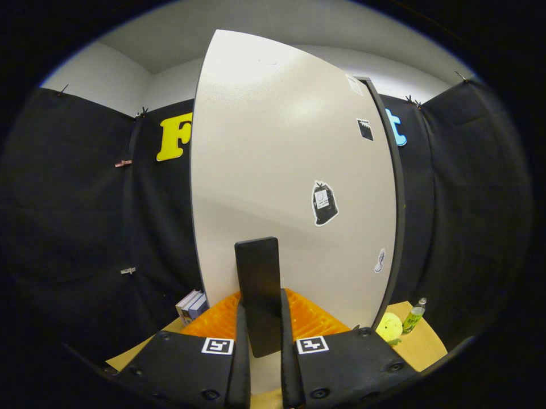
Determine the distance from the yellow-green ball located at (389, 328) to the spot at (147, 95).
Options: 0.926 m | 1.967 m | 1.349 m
1.967 m
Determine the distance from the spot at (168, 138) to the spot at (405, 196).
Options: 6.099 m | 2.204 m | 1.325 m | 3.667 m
1.325 m
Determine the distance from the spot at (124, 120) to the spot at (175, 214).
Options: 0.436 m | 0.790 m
0.790 m
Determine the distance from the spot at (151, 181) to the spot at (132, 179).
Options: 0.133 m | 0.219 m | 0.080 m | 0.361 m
0.133 m
